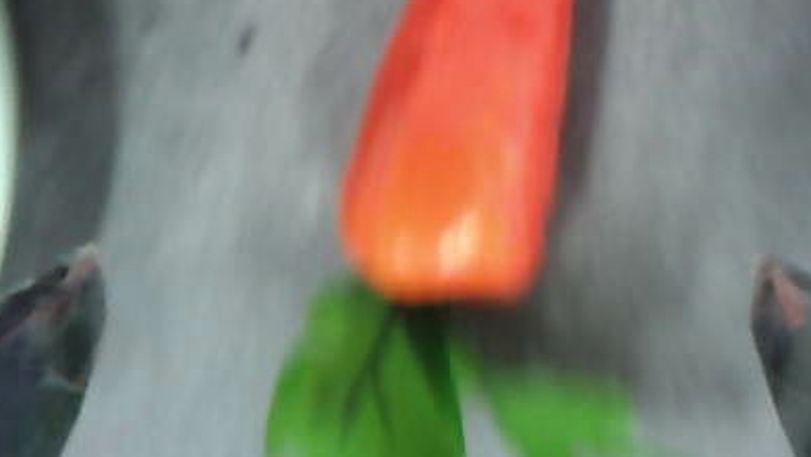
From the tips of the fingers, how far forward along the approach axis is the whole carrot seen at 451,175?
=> 39 mm from the fingertips.
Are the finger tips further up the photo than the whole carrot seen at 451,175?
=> No.
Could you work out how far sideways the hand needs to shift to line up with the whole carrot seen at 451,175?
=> Best guess: 3 mm to the right.
